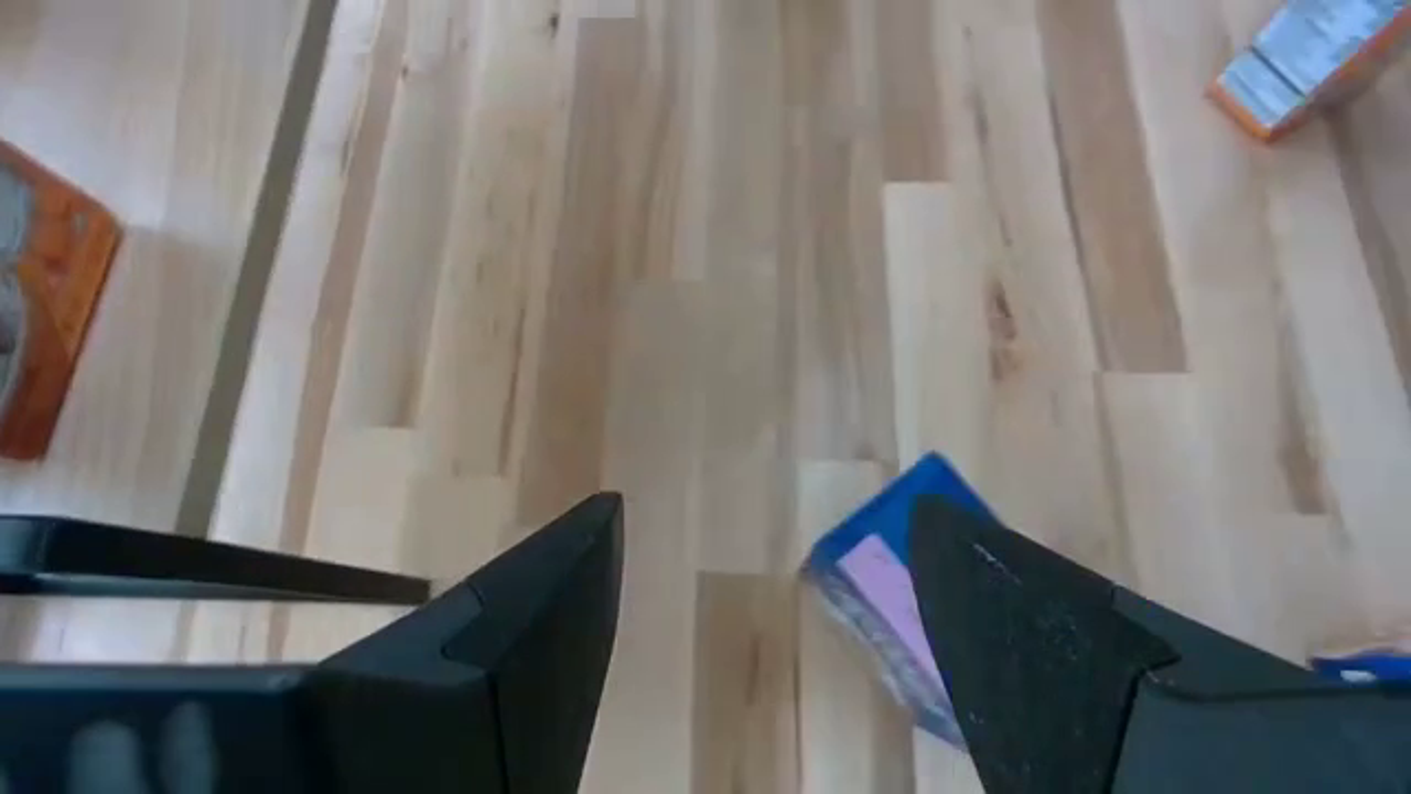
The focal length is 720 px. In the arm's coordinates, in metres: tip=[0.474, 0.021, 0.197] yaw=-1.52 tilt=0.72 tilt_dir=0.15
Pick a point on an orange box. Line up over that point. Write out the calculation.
Orange box: at (60, 232)
Where the gripper would land: (782, 624)
Error right in the picture ≈ -0.182 m
Error up in the picture ≈ 0.086 m
Picture right, in the arm's axes = (cos(yaw), sin(yaw)) = (cos(-1.52), sin(-1.52)) = (0.051, -0.999)
Picture up, in the arm's axes = (-sin(yaw), cos(yaw)) = (0.999, 0.051)
Move = error right · picture right + error up · picture up = -0.182 · (0.051, -0.999) + 0.086 · (0.999, 0.051) = (0.077, 0.186) m
Goal = tip + move = (0.474, 0.021) + (0.077, 0.186) = (0.551, 0.207) m
Distance to move = √(0.077² + 0.186²) = 0.201 m
Lined up before the move (within 0.02 m)? 0.201 ≥ 0.02, so no
